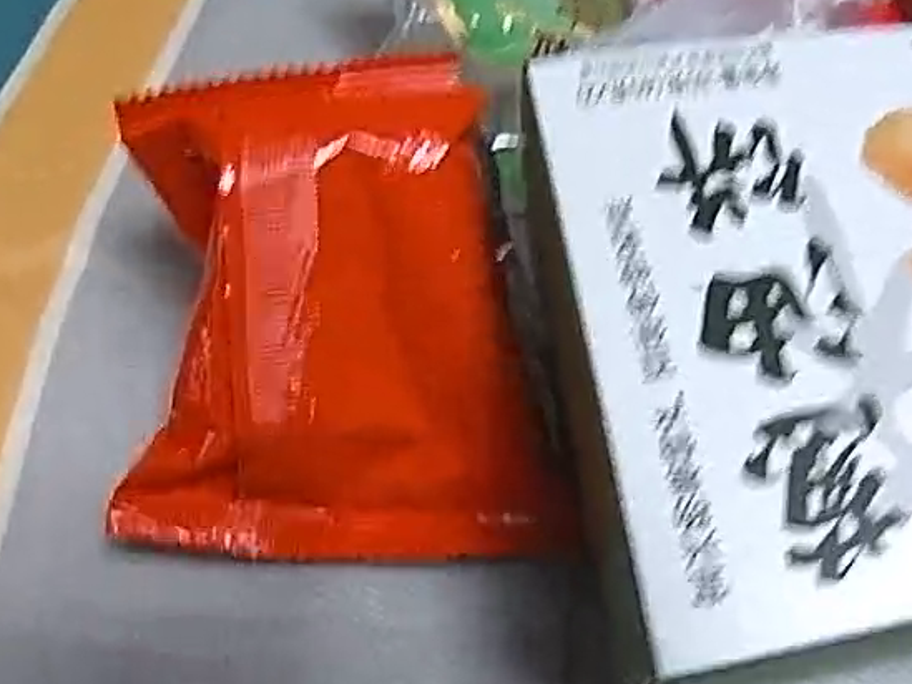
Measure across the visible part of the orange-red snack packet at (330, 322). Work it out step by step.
Actual size ≈ 8.8 cm
Edge pixels: (318, 66), (342, 561)
Apparent size = sqrt((342 - 318)^2 + (561 - 66)^2) = 496 px
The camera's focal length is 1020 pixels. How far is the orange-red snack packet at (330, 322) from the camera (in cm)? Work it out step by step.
Distance = focal length * actual size / apparent size = 1020 * 8.8 / 496 = 18.1 cm
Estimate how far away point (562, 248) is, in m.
0.145
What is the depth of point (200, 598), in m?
0.181
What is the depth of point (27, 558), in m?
0.183
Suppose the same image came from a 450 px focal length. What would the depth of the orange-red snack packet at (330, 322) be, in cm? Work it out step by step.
Distance = focal length * actual size / apparent size = 450 * 8.8 / 496 = 8.0 cm
